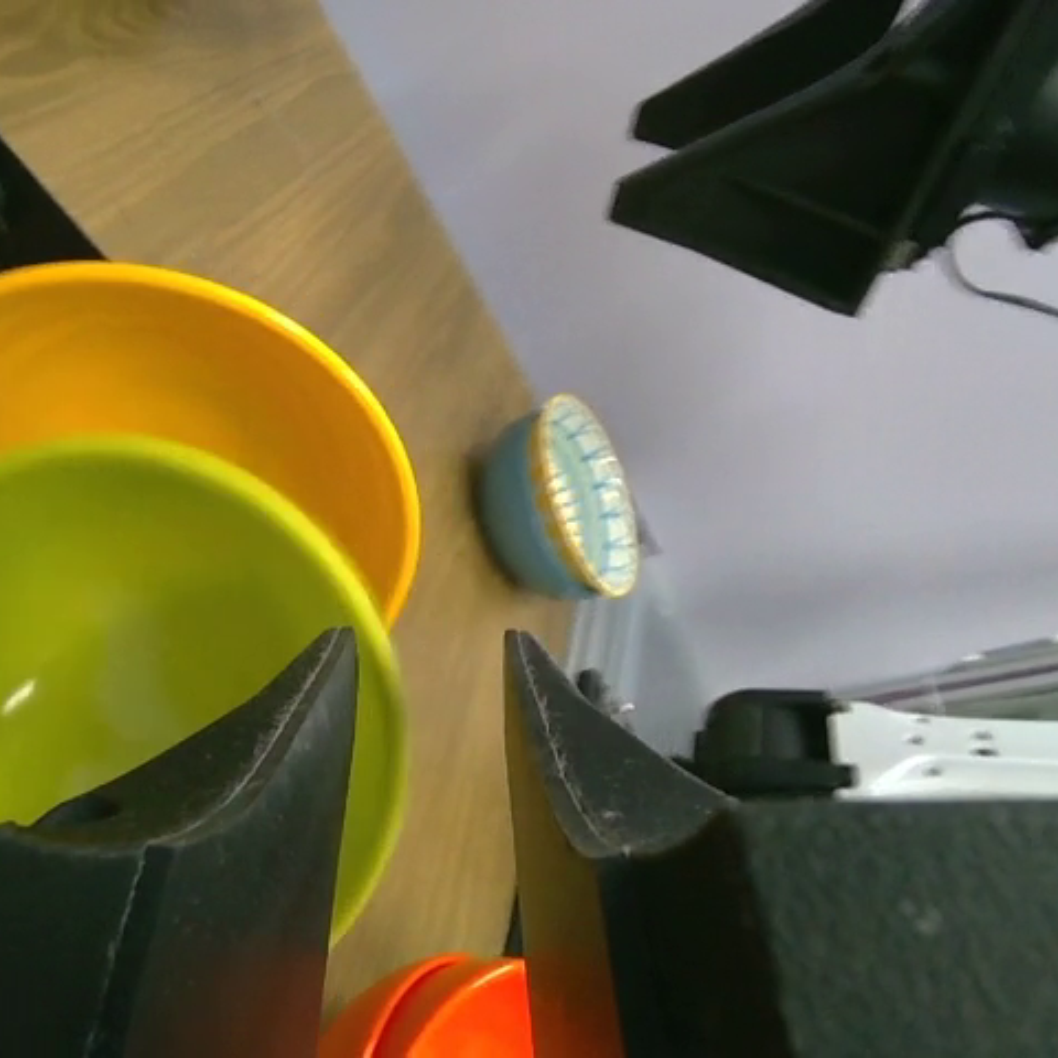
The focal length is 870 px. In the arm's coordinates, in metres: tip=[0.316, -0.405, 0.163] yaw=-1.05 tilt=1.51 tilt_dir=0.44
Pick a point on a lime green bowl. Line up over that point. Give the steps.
Lime green bowl: at (87, 596)
Where the gripper would land: (97, 750)
Offset right in the picture ≈ -0.021 m
Offset up in the picture ≈ 0.024 m
Picture right, in the arm's axes = (cos(yaw), sin(yaw)) = (cos(-1.05), sin(-1.05)) = (0.498, -0.867)
Picture up, in the arm's axes = (-sin(yaw), cos(yaw)) = (0.867, 0.498)
Move = offset right * picture right + offset up * picture up = -0.021 * (0.498, -0.867) + 0.024 * (0.867, 0.498) = (0.010, 0.030) m
Target = tip + move = (0.316, -0.405) + (0.010, 0.030) = (0.326, -0.375) m
Length of the move = sqrt(0.010^2 + 0.030^2) = 0.032 m
Already lined up (within 0.02 m)? 0.032 >= 0.02, so no
